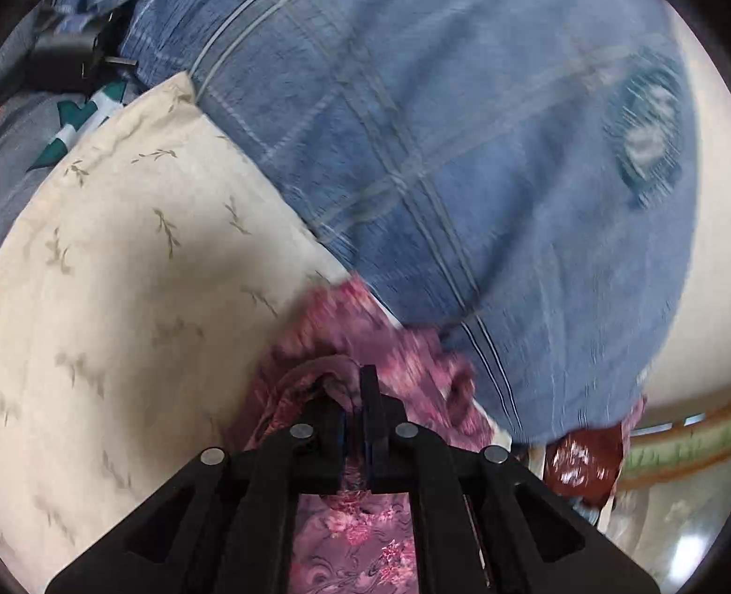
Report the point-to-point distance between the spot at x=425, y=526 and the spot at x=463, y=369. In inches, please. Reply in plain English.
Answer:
The actual distance between the spot at x=425, y=526 and the spot at x=463, y=369 is close to 10.8 inches.
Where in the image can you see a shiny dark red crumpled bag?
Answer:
x=584, y=457
